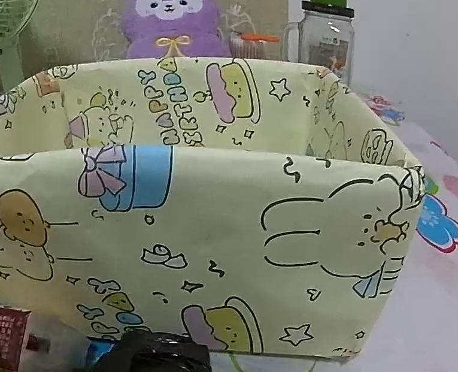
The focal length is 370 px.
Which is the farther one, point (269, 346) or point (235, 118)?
point (235, 118)

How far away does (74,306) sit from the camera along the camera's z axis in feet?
0.441

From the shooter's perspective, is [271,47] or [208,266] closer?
[208,266]

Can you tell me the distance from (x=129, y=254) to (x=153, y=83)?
0.489 ft

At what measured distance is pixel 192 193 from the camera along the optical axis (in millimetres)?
107

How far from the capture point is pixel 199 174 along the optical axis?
10.4 cm

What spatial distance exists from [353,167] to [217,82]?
0.491 ft

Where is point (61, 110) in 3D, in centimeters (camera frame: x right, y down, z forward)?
(-11.2, -5.8, 23.9)

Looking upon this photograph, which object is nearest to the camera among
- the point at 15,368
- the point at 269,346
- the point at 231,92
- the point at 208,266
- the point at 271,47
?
the point at 15,368

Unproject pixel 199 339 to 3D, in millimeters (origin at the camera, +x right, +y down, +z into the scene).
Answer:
(-11, 63, 143)

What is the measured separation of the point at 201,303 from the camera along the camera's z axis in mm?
131

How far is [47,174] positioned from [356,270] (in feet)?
0.347

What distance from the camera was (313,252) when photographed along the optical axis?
0.384 feet

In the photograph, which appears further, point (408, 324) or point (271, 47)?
point (271, 47)

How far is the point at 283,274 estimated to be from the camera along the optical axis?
0.401ft

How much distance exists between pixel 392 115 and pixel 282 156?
1.517 feet

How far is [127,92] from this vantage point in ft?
0.780

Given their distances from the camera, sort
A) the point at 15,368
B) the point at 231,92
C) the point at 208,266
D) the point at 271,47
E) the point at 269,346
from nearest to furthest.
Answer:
the point at 15,368 → the point at 208,266 → the point at 269,346 → the point at 231,92 → the point at 271,47

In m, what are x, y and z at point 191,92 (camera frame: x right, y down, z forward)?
(-0.022, -0.063, 0.239)

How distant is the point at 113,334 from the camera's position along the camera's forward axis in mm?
144

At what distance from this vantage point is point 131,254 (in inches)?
4.68

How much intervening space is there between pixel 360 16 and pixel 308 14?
0.181m

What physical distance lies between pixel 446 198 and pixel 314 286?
0.254m
